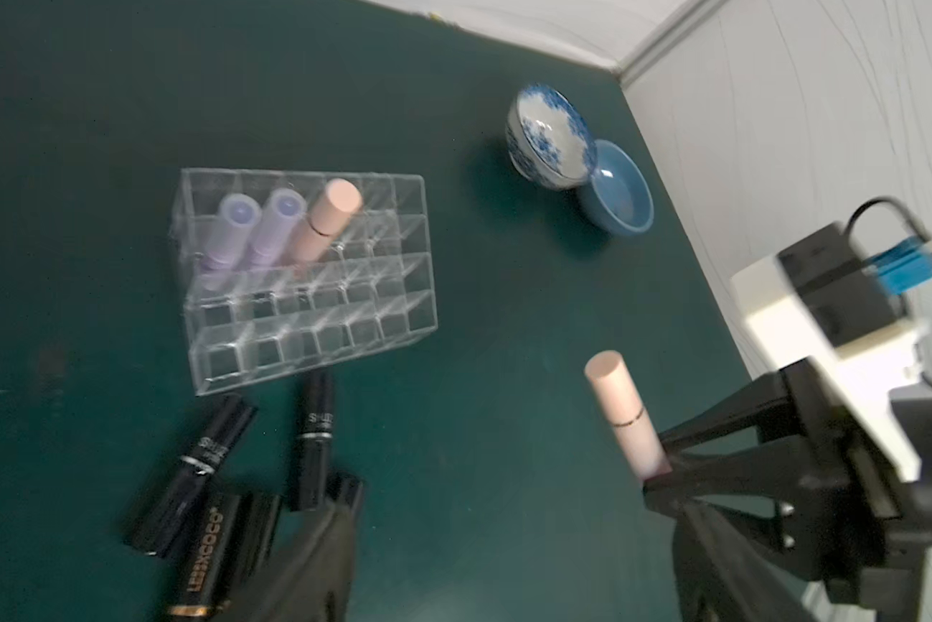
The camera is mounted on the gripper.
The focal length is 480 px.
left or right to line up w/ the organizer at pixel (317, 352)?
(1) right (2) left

2

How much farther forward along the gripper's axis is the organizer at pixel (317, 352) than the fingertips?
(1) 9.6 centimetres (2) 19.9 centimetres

2

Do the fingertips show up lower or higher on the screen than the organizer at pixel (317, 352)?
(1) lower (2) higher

1

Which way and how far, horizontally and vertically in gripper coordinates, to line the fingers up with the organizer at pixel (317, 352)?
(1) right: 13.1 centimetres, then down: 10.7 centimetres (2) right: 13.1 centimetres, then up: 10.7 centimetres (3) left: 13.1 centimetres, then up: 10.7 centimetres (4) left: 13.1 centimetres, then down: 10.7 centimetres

4

